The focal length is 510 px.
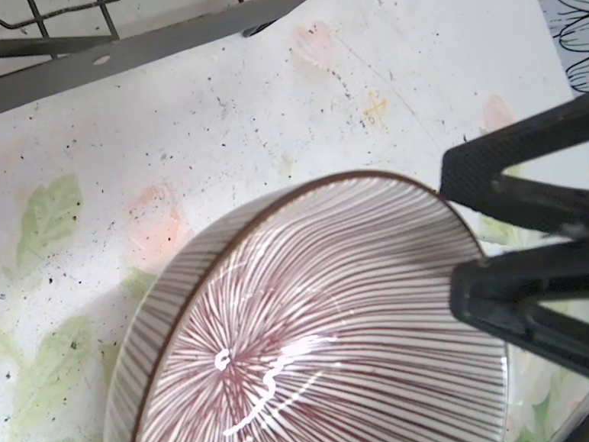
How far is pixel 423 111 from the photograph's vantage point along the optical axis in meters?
0.444

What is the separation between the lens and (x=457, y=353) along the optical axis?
16.8cm

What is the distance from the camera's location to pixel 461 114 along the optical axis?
0.473 m

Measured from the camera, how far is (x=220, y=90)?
32.2 cm

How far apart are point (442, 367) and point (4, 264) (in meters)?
0.189

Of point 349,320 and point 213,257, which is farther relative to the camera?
point 349,320

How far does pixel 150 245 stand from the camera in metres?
0.279

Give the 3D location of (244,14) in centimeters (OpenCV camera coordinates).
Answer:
(-2.7, -9.9, 26.8)

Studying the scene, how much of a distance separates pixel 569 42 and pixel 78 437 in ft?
2.000

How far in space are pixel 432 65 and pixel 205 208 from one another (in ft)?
0.791

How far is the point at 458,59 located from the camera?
479 mm

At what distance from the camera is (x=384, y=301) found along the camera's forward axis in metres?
0.164

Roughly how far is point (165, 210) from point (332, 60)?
170mm

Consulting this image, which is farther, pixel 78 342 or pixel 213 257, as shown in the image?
pixel 78 342

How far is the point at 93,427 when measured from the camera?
249 mm

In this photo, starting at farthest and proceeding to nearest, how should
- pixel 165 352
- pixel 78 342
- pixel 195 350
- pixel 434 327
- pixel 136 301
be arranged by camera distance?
pixel 136 301
pixel 78 342
pixel 434 327
pixel 195 350
pixel 165 352

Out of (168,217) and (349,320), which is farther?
(168,217)

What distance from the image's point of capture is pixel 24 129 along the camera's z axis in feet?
0.781

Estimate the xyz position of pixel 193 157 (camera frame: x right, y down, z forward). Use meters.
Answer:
(-0.060, -0.036, 0.303)

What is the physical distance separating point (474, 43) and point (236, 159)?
267 mm

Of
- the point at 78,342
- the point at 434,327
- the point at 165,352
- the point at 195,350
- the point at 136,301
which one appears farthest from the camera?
the point at 136,301

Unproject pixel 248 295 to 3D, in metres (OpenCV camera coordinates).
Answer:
(-0.014, 0.020, 0.150)

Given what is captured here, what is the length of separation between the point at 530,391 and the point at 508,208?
1.147 feet
